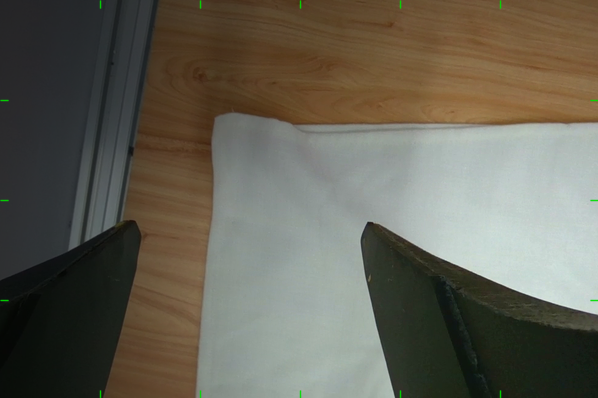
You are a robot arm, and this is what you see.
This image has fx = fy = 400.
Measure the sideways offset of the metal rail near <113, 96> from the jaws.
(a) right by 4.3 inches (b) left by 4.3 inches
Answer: b
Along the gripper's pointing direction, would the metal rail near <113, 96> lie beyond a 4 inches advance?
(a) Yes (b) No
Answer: a
